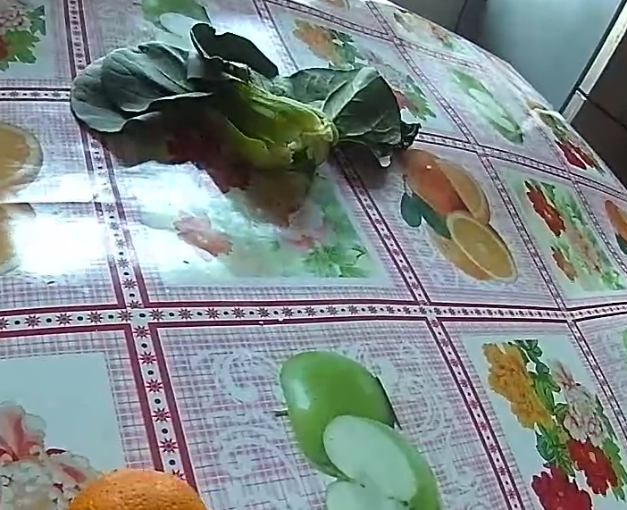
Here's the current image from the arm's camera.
Question: i need the depth for the desk at <251, 305>
Measure in inches. Just the number.
Answer: 7.4

Question: For the surface at <466, 266> and the surface at <137, 214>, which is farther from the camera?
Answer: surface at <466, 266>

Question: Measure the desk at <251, 305> to the surface at <324, 479>, straight line. Measure in inches. Just the number.
Answer: 2.6

